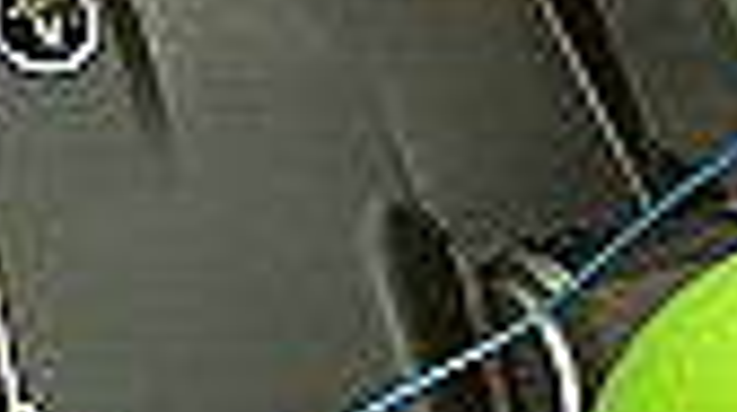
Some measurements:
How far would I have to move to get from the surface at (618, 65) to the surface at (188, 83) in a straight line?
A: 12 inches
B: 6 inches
A
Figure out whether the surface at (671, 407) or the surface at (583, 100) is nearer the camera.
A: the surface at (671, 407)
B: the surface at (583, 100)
A
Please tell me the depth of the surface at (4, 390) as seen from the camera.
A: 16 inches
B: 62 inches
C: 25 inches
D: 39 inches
A
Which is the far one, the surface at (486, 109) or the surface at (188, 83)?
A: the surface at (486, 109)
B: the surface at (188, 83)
A
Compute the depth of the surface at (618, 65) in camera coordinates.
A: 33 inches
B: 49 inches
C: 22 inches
C
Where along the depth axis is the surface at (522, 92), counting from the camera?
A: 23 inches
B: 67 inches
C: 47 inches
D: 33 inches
A
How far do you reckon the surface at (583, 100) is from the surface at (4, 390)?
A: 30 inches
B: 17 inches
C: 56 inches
B
